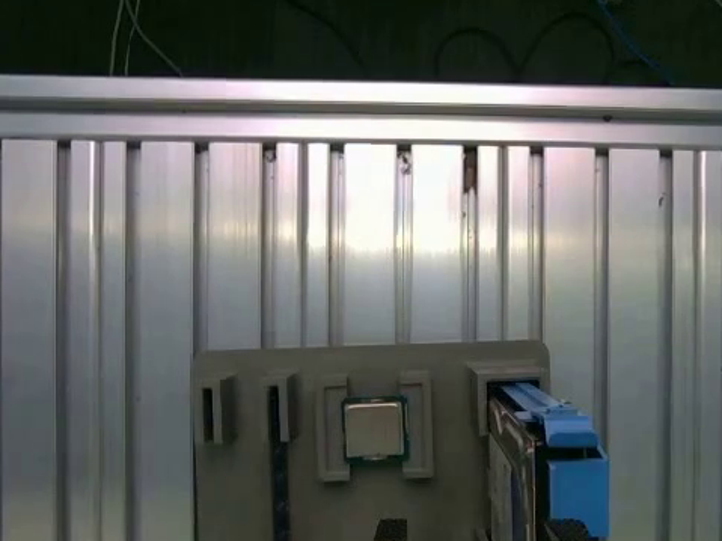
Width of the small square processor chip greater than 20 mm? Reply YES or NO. YES
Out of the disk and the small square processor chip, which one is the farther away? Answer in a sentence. In this photo, of the disk and the small square processor chip, the more distant one is the small square processor chip.
